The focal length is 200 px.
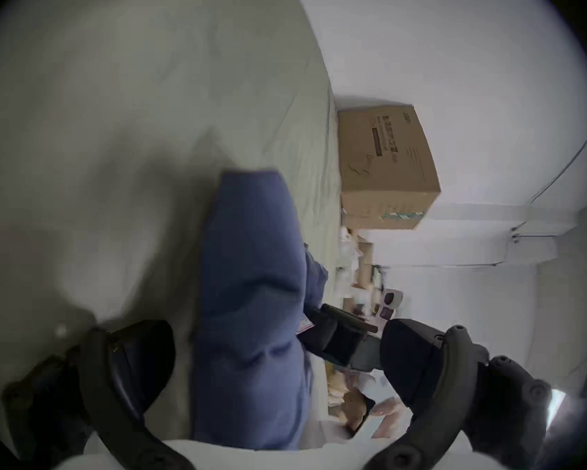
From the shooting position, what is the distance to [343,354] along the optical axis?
0.155 meters

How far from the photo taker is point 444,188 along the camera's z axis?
163.2cm

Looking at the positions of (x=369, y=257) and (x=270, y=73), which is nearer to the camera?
(x=270, y=73)

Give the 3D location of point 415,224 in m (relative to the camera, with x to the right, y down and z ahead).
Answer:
(0.775, -0.060, 1.114)

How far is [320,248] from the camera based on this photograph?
40.0cm

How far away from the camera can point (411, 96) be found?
2.749 ft

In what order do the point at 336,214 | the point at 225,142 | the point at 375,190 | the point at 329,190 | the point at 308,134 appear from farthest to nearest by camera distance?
the point at 375,190, the point at 336,214, the point at 329,190, the point at 308,134, the point at 225,142

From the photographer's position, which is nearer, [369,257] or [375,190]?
[375,190]

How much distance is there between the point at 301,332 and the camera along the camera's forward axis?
177mm

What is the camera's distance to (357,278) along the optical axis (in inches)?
72.72

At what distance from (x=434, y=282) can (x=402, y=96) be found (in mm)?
2711

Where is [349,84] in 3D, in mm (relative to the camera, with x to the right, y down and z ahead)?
(326, -819, 864)

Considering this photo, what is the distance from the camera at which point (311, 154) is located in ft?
1.040

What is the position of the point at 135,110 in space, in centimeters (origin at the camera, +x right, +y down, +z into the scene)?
(-6.0, -4.8, 5.0)

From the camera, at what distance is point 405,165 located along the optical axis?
83.1 cm

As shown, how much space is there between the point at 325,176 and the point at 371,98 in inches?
35.86

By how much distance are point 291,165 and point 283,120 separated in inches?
2.05

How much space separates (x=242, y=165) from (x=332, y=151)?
54.4 centimetres

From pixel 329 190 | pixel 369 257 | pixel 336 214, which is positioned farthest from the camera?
pixel 369 257

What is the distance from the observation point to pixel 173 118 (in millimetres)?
69

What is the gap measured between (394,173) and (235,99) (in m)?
0.912

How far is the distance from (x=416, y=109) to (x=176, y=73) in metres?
1.374

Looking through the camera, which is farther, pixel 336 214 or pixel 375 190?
pixel 375 190
